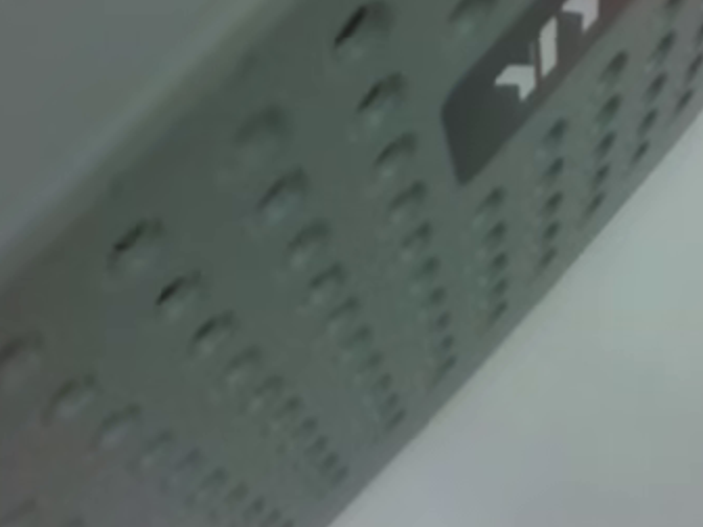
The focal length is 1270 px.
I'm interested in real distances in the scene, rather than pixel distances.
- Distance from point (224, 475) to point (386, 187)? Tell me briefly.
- They're about 4.1 cm apart.
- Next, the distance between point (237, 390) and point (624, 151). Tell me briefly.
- Around 7.5 cm, point to point.
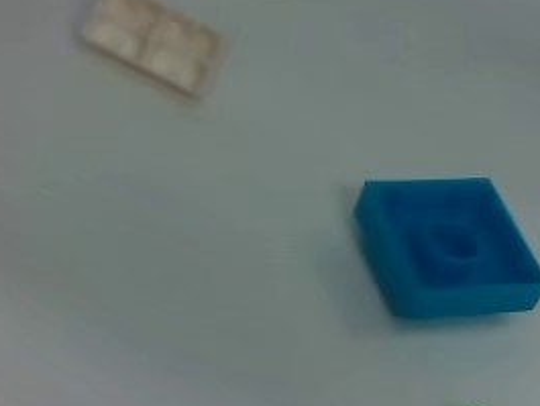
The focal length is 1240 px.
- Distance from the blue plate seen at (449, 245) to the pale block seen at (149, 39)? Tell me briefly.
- They're about 8.6 cm apart.
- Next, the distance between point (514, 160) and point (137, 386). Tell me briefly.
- Around 12.4 cm, point to point.
